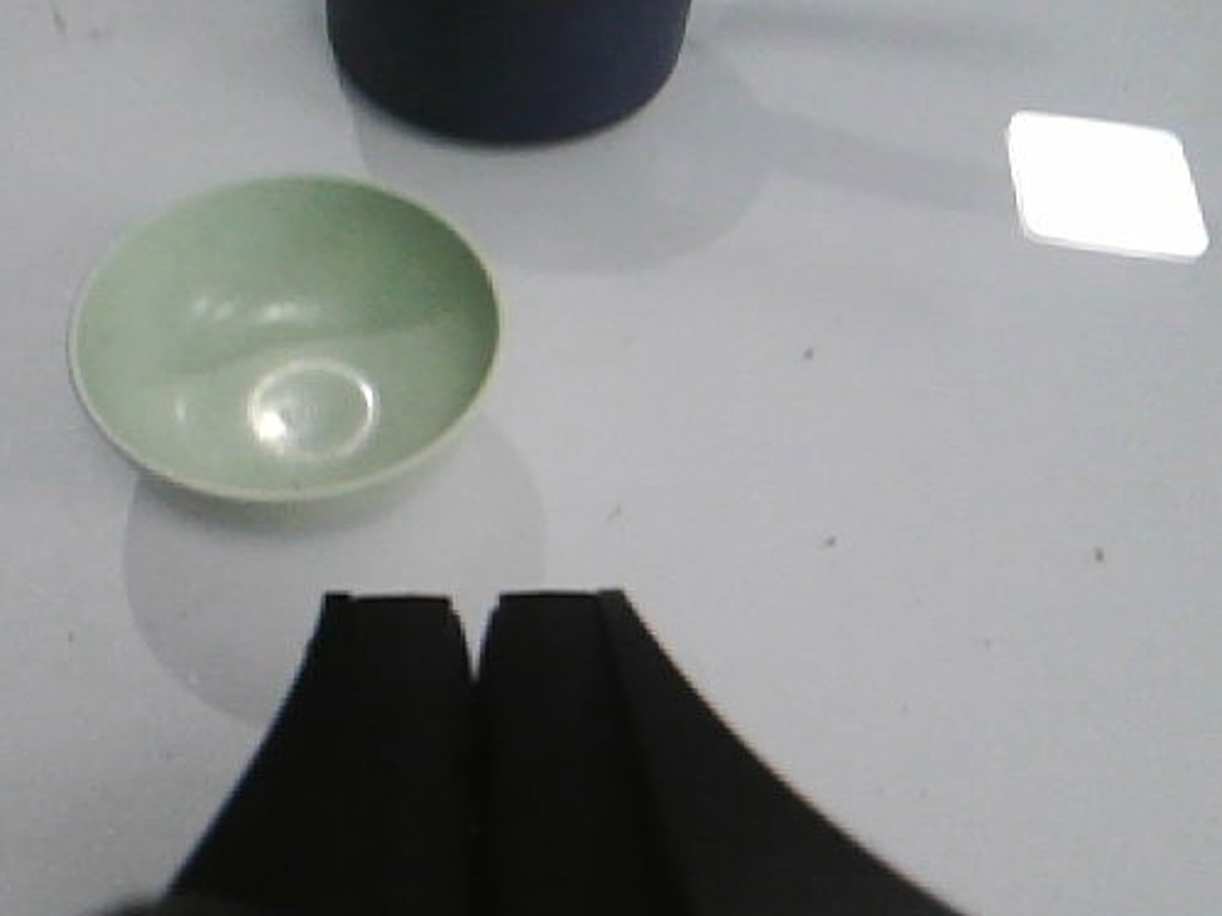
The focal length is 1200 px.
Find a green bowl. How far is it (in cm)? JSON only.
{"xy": [282, 339], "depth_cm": 44.8}
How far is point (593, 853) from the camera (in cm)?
8.2
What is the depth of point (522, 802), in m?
0.09
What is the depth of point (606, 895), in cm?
7.9
